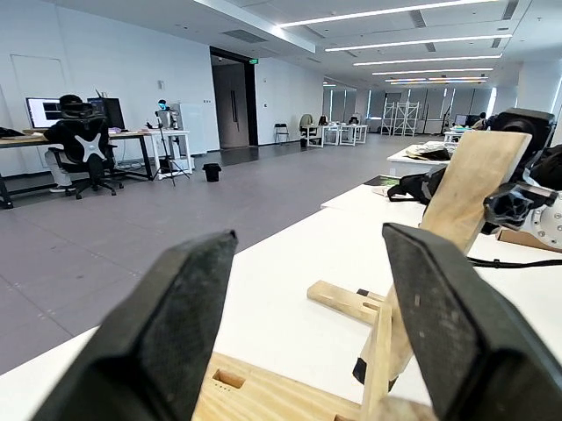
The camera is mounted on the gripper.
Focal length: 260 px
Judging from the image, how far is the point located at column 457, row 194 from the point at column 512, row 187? 35mm
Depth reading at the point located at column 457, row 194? 212mm
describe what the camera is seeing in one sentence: A gripper's two dark fingers are over a white table with wooden furniture-like parts on it, in a large open office with desks, monitors and a person seated at the left.
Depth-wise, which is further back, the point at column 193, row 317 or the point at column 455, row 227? the point at column 455, row 227
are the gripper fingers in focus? No, they're blurry
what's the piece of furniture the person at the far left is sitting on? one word Chair
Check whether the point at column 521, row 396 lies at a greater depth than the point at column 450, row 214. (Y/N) N
